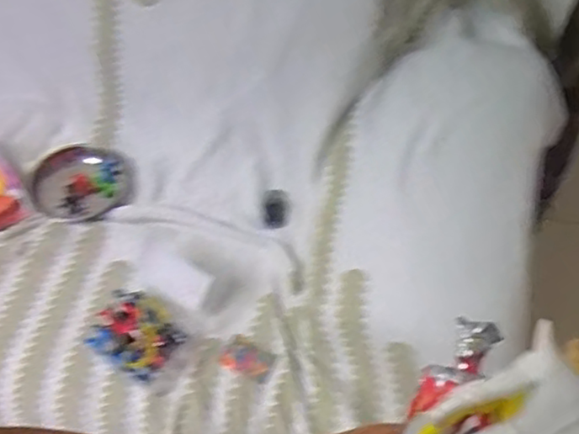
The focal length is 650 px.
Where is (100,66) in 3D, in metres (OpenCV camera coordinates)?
(-0.371, -0.295, 1.294)

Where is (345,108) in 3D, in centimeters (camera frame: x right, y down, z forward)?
(10.5, -20.5, 122.5)

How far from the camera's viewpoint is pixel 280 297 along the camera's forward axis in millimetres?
1129

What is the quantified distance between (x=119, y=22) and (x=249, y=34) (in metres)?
0.246

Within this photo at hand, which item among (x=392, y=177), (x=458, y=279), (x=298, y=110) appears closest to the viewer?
(x=458, y=279)

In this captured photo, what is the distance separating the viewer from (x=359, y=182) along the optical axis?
3.700 ft

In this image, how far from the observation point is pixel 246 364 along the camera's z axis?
3.634 feet

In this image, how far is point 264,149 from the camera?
1259mm

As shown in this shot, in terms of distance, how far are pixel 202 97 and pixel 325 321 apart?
506 millimetres

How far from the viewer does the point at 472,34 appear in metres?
1.251

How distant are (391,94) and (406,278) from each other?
0.387 metres

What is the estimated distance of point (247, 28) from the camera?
1184 millimetres

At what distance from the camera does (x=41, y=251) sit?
121.6cm

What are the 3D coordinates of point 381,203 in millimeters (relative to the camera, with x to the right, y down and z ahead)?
(152, -22, 1076)

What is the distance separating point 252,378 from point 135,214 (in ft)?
1.250

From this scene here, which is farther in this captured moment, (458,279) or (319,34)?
(319,34)

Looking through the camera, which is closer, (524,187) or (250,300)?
(524,187)

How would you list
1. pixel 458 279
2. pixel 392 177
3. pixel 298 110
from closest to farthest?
1. pixel 458 279
2. pixel 392 177
3. pixel 298 110

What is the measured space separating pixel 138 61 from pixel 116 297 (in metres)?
0.461

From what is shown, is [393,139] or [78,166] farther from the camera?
[78,166]

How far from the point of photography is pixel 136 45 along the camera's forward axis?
124.5 centimetres

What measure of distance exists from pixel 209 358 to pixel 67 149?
52.1 centimetres

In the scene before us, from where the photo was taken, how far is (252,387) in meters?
1.073
